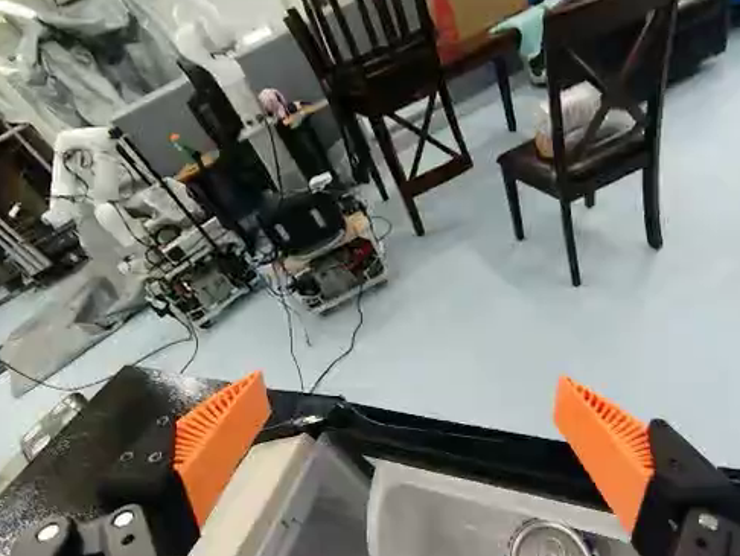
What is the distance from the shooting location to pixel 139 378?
0.515 metres

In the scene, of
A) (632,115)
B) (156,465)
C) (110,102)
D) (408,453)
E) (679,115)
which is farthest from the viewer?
(110,102)

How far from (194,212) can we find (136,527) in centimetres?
237.5

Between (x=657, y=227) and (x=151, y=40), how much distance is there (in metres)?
4.091

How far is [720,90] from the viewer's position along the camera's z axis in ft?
6.440

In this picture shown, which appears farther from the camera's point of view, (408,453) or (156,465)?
(408,453)

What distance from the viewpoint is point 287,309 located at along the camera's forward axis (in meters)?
2.114

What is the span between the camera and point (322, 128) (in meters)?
3.286

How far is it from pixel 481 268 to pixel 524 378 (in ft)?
2.147

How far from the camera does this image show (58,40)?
9.671ft

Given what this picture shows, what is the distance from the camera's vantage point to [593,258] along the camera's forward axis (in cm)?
141.5

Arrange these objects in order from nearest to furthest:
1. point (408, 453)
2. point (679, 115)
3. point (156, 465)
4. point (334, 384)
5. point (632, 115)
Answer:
point (156, 465)
point (408, 453)
point (632, 115)
point (334, 384)
point (679, 115)

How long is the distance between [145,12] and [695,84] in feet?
13.628

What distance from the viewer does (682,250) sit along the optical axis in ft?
4.059

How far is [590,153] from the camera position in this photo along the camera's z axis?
108.7 cm

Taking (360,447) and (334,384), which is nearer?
(360,447)

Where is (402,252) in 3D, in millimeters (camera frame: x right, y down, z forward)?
(191, -145, 2077)

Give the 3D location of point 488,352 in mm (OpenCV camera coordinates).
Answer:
(435, 275, 1284)

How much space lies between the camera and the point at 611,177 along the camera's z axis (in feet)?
3.526

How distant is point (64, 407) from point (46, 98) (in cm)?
217.0

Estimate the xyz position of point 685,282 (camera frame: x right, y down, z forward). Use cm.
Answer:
(109.0, 1.2, 112.8)

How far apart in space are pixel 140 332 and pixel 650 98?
3.065 m

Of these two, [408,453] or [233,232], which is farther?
[233,232]
